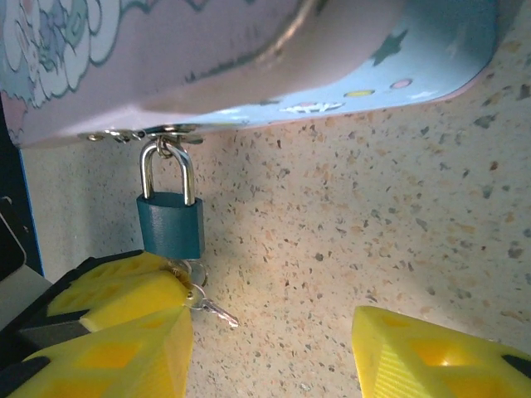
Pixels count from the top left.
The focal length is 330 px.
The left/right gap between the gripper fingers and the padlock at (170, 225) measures 38 mm to the left.
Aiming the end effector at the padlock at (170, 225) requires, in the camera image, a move up.
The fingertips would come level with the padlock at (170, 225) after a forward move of 37 mm.
